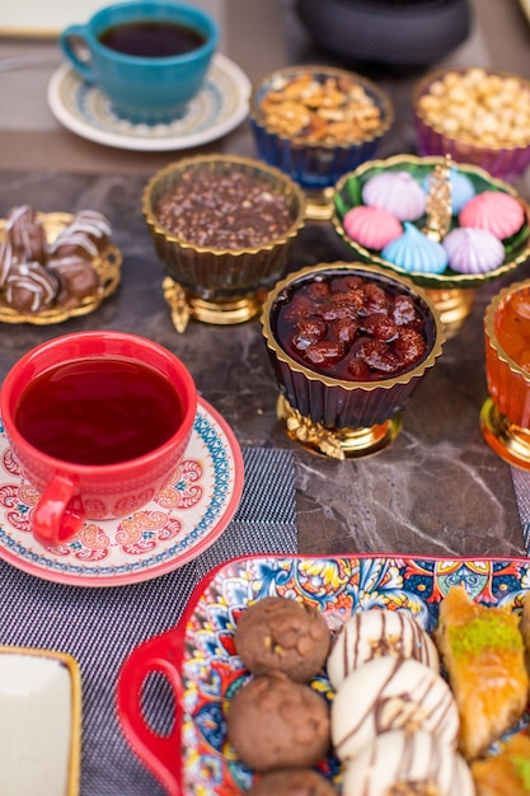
<question>Estimate the distance that separates the chocolate truffle at pixel (278, 724) and the purple and gold bowl at pixel (343, 397).</question>
<answer>19.1 cm</answer>
<question>Give the 3D distance separating the white plate at pixel (155, 137) and the point at (92, 140).</question>
<answer>4.6 cm</answer>
<question>What depth does the camera see the white plate at pixel (155, 137) at?</question>
<answer>99.2 cm</answer>
<question>Is the chocolate truffle at pixel (278, 724) nearer to the point the photo was taken from than the point at (19, 104)? True or false?</question>
<answer>true</answer>
<question>Could you check which is nearer to the camera, the purple and gold bowl at pixel (343, 397) or the point at (277, 96)?</question>
<answer>the purple and gold bowl at pixel (343, 397)</answer>
<question>Estimate the camera's range to the point at (92, 140).</question>
<answer>99.1 cm</answer>
<question>Can you tell how far the point at (83, 113) is from the camera?</question>
<answer>100.9 cm</answer>
